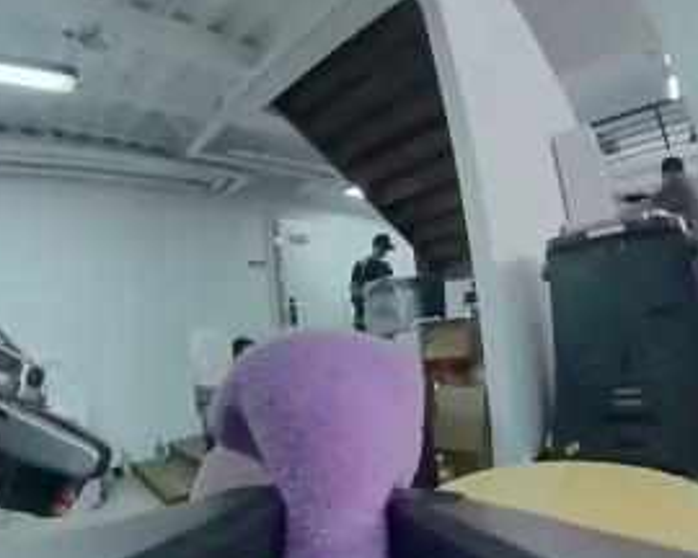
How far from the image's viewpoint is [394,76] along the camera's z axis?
230.1cm

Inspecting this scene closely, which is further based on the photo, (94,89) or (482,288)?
(94,89)

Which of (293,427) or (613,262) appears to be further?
(613,262)

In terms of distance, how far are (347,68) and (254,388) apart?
2.576m

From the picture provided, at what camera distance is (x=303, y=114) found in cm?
274.2

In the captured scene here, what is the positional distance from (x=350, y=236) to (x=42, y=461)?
461.6 cm

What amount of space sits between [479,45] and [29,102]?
295.2cm

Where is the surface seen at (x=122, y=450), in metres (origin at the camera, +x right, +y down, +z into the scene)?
(-1.788, 1.358, 2.648)

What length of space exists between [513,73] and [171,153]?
107.88 inches

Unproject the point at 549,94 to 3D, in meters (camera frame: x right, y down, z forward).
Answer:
(1.555, -1.438, 2.714)

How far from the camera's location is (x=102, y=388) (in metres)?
2.647

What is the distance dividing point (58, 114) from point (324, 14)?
7.194 ft

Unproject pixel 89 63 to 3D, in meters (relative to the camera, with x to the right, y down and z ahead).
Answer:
(-1.602, -1.370, 1.986)

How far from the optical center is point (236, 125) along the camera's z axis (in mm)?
2719

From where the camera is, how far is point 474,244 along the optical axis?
1468 mm

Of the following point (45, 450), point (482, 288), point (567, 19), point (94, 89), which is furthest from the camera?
point (567, 19)

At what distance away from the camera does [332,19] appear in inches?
70.02

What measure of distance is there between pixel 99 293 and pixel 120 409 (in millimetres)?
946

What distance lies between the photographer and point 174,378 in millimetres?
3065

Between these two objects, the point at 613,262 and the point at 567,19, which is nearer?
the point at 613,262

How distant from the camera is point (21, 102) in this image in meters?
2.136

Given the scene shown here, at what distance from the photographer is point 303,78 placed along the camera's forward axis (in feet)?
7.849

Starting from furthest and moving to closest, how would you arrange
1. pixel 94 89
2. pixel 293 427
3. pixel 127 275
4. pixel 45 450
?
pixel 127 275 > pixel 94 89 > pixel 45 450 > pixel 293 427
